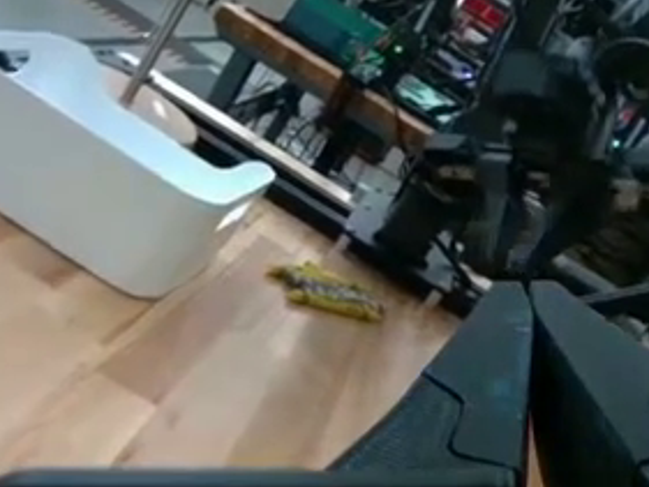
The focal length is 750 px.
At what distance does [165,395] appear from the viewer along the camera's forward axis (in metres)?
0.432

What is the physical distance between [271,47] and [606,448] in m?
1.822

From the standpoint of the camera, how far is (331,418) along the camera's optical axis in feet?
1.615

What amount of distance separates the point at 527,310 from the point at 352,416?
0.430 metres

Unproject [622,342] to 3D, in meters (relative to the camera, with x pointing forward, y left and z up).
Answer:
(0.079, -0.033, -0.011)

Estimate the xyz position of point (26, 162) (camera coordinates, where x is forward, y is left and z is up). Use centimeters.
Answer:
(48.8, 17.6, 5.0)

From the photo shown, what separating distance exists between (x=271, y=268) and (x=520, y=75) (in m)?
0.271

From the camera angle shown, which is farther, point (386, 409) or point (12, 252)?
point (386, 409)

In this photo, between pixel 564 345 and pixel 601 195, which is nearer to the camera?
pixel 564 345

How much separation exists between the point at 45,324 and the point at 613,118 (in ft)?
1.213

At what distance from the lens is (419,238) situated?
769 millimetres

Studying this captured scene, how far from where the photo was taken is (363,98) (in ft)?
5.879

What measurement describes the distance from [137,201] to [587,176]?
28.3 cm

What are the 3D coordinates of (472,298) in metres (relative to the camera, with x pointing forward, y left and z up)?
(0.771, -0.154, -0.058)

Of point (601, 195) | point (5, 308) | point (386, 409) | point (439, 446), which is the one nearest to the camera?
point (439, 446)

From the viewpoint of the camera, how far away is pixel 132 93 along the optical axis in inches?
27.53

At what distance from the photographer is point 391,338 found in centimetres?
64.6

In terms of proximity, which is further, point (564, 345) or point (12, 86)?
point (12, 86)

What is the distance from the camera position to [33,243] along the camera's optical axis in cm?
49.8

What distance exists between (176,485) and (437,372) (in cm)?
4.2

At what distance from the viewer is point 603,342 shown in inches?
3.13

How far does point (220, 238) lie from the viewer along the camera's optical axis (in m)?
0.537

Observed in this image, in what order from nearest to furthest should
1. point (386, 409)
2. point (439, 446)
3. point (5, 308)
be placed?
point (439, 446), point (5, 308), point (386, 409)
